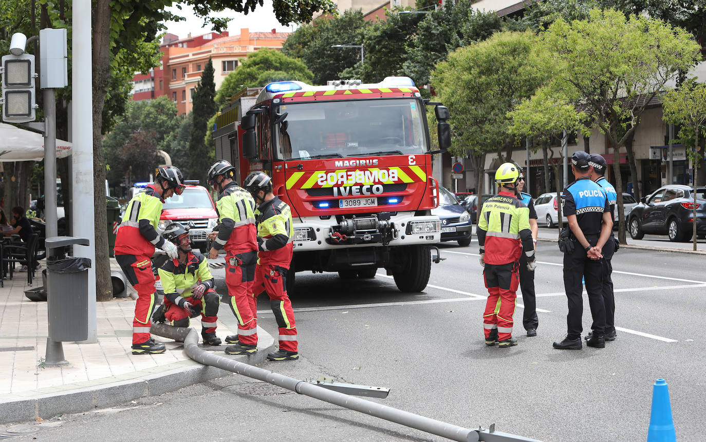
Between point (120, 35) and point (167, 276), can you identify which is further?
point (120, 35)

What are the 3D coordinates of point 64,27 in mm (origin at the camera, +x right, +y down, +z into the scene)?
(-4271, -2869, 12562)

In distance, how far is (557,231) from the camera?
33906mm

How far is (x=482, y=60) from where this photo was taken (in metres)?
32.6

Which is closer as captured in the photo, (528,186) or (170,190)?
(170,190)

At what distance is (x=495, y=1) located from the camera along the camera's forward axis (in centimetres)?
4781

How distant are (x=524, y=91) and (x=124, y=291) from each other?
75.6 feet

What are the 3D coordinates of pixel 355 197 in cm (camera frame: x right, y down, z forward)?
(3, -34, 1210)

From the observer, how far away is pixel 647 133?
37156 millimetres

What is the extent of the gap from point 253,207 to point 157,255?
1.11 metres

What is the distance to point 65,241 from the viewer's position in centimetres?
734

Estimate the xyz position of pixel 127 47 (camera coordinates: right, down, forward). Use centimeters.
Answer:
(-347, -267, 1302)

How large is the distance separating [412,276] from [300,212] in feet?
7.52

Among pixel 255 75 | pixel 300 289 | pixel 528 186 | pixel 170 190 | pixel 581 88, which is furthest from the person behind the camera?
pixel 255 75

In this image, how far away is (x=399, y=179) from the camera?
1224 cm

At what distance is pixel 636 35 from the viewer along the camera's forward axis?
2239cm

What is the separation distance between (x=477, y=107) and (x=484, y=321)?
25828mm

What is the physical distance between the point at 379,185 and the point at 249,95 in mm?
4763

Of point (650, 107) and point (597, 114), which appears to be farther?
point (650, 107)

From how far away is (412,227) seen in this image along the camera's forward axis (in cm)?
1212

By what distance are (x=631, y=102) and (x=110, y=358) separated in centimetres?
2065

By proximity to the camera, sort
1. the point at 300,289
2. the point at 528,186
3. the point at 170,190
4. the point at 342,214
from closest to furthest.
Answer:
the point at 170,190
the point at 342,214
the point at 300,289
the point at 528,186

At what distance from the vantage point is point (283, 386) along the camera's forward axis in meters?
6.61
